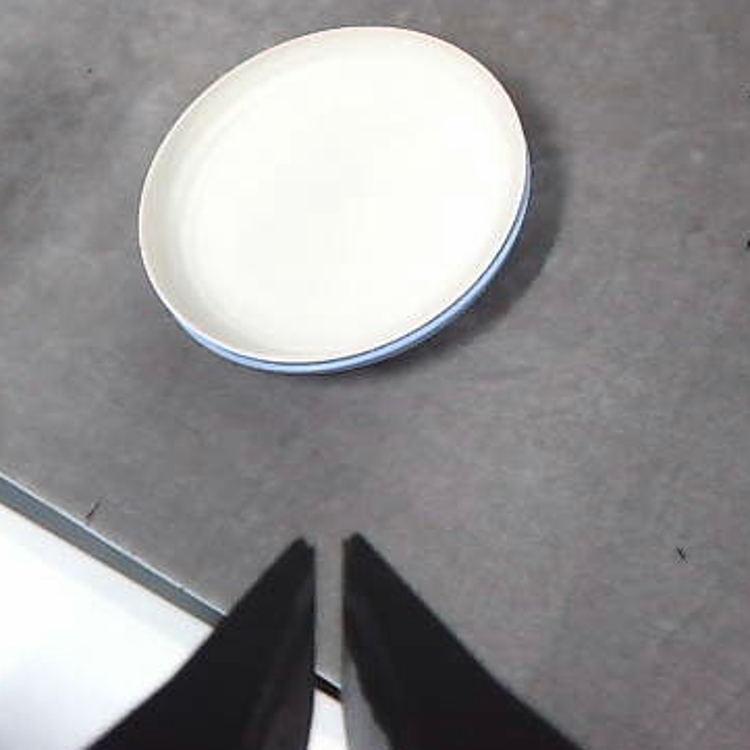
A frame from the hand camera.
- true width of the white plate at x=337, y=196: 0.20 m
